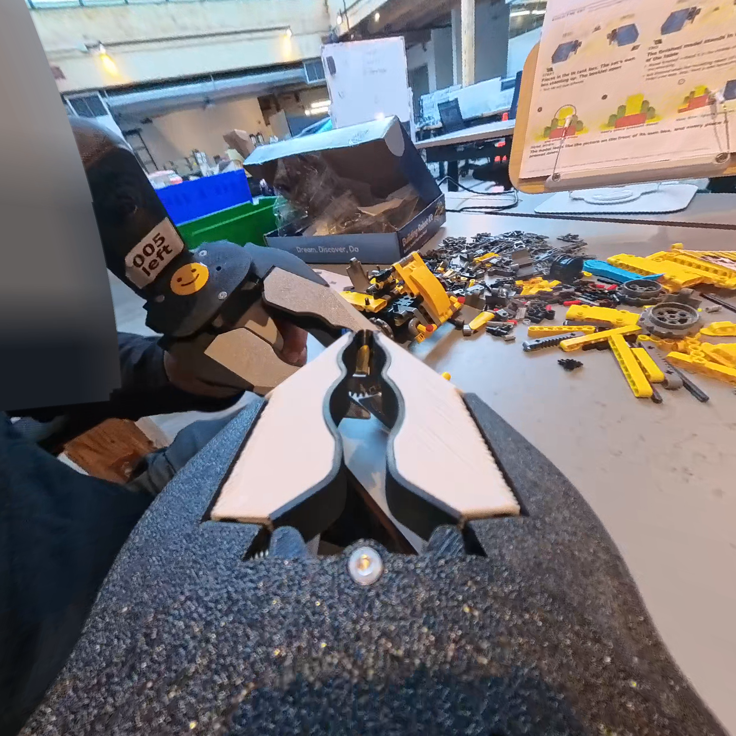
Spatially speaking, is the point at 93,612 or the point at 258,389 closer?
the point at 93,612

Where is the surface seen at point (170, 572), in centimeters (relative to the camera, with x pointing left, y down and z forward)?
(3.5, 3.6, 5.4)

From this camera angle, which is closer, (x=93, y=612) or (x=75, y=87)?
(x=93, y=612)

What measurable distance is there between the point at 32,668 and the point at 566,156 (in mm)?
759

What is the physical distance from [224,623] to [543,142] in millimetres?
695

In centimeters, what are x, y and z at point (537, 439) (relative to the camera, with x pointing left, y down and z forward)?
(-11.9, 5.0, 21.8)

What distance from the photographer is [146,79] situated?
16.252ft

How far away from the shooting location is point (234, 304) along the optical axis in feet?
0.638

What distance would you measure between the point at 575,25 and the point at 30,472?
2.799 ft

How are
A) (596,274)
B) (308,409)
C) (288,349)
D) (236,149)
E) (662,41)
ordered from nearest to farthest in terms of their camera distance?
(308,409)
(288,349)
(596,274)
(662,41)
(236,149)

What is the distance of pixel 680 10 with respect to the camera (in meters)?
0.418

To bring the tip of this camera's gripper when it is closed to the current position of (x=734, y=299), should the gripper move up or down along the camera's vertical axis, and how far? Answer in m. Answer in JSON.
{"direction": "up", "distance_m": 0.050}

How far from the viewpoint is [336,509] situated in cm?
7.6

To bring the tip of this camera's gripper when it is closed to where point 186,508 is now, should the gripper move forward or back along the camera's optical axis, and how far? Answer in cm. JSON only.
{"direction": "back", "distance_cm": 8.9}

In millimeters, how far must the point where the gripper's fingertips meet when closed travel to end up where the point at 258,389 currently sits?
65

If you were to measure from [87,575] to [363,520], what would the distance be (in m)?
0.163

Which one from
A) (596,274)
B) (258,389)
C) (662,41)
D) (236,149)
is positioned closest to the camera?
(258,389)

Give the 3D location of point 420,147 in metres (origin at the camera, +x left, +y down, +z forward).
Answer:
(-0.407, -1.719, 2.402)

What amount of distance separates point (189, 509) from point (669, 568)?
21.1cm

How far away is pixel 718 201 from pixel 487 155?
209.9 cm

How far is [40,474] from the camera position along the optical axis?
21.7 centimetres

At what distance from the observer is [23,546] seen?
0.167m

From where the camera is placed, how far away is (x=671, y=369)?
0.233 m

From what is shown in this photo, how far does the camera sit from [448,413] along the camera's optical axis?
0.090 m

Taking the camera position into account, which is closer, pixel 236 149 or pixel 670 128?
pixel 670 128

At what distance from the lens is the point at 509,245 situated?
483 mm

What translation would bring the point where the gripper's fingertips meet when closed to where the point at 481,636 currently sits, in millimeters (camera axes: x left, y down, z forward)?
(-17, 52, -109)
